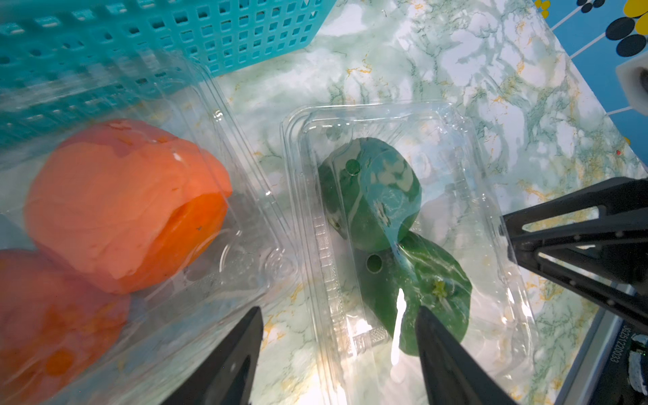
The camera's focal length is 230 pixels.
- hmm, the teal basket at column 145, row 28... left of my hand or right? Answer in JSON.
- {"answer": "left"}
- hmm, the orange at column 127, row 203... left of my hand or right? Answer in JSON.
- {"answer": "left"}
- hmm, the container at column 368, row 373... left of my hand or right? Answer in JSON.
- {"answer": "right"}
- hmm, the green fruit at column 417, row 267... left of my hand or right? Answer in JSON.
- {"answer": "right"}
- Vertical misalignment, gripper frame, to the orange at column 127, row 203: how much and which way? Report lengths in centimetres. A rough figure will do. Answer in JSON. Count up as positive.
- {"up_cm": 4}
